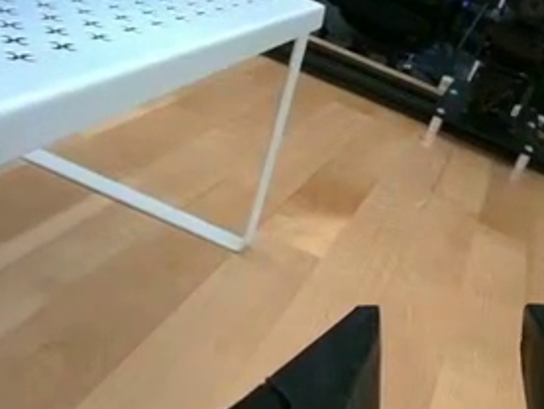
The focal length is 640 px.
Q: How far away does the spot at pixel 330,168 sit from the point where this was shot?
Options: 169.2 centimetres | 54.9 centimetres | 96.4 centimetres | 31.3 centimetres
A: 54.9 centimetres
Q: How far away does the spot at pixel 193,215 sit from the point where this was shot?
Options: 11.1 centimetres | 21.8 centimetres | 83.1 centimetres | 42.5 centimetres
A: 42.5 centimetres
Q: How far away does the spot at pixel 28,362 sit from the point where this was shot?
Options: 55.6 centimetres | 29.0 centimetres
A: 29.0 centimetres
